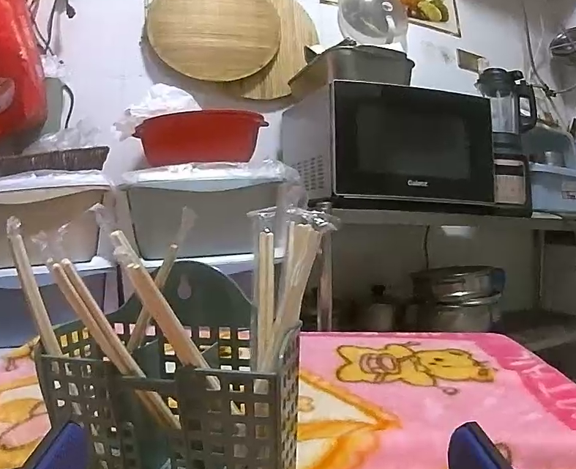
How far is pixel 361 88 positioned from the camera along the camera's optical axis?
93.9 cm

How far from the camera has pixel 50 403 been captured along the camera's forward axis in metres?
0.269

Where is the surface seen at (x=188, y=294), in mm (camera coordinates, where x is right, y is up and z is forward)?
(-73, -43, 321)

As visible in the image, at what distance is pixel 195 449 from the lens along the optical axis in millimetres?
249

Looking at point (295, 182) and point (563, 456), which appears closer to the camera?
point (563, 456)

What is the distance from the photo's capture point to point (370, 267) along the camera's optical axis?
137.3cm

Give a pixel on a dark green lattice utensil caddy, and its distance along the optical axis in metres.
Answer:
(176,405), 0.265 metres

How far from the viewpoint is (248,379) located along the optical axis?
0.239 metres

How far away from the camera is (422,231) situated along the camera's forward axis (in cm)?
144.5

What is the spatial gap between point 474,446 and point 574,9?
2293mm

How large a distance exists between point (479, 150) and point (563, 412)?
71.9cm

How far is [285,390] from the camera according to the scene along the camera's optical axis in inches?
9.90

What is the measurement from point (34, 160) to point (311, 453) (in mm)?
787

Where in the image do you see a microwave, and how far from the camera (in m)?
(394, 142), 0.951 m

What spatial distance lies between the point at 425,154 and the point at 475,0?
110.2cm

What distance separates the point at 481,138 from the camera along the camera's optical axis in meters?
0.968

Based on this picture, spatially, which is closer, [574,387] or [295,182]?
[574,387]

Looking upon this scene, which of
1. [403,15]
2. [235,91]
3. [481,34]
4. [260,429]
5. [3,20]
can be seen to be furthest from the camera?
[481,34]

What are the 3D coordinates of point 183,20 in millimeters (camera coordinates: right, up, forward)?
(-282, 611, 1144)
